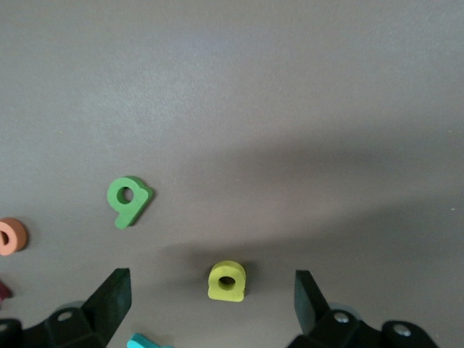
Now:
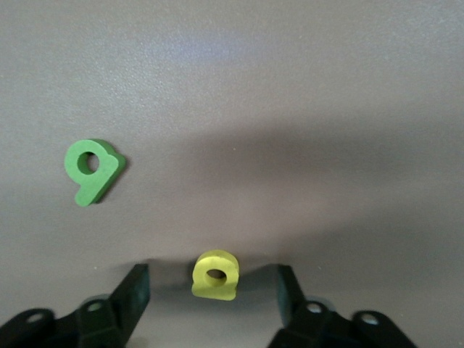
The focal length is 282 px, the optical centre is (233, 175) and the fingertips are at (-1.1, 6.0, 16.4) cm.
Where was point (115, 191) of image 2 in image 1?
[145, 216]
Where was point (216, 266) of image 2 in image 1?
[227, 274]
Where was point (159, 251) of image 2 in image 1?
[181, 263]
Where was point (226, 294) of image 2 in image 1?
[236, 297]
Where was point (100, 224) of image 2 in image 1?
[134, 242]
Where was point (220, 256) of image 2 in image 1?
[229, 265]
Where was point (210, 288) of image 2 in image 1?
[223, 292]
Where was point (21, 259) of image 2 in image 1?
[72, 271]
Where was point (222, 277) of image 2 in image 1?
[232, 283]
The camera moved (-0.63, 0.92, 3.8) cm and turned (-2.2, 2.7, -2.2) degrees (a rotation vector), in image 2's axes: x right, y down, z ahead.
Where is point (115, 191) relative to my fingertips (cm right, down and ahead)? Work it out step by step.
Same point in image 1: (145, 216)
Lens distortion: small
With the camera's turn undone = (145, 216) rotated by (2.2, -2.7, 2.2) degrees = (129, 202)
Shift in x = 129 - 115 = 14 px
Pixels from centre = 129 - 233 = -104 px
Depth = (focal length · move right - pixels from centre · move ahead) / shift = (282 · (-0.63) - (-104) · 3.8) / 14 = (-177.66 - (-395.2)) / 14 = 217.54 / 14 = 15.5 cm
Right of the camera = (x - centre x) · depth / focal length = (115 - 233) · 15.5 / 282 = -6.5 cm
Down from the camera = (y - centre y) · depth / focal length = (191 - 175) · 15.5 / 282 = 0.9 cm
From the fingertips = (right, down, depth) - fingertips = (-6.5, 0.9, 15.5) - (-1.1, 6.0, 16.4) = (-5.4, -5.1, -0.9) cm
Between the fingers? no
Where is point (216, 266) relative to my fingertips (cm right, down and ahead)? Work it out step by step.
Same point in image 1: (227, 274)
Lens distortion: small
With the camera's turn undone = (227, 274) rotated by (2.2, -2.7, 2.2) degrees = (210, 262)
Shift in x = 210 - 216 = -6 px, too small to triangulate
Depth ≈ 14.7 cm
Right of the camera = (x - centre x) · depth / focal length = (216 - 233) · 14.7 / 282 = -0.9 cm
Down from the camera = (y - centre y) · depth / focal length = (266 - 175) · 14.7 / 282 = 4.7 cm
From the fingertips = (right, down, depth) - fingertips = (-0.9, 4.7, 14.7) - (-1.1, 6.0, 16.4) = (0.2, -1.3, -1.7) cm
Between the fingers? maybe
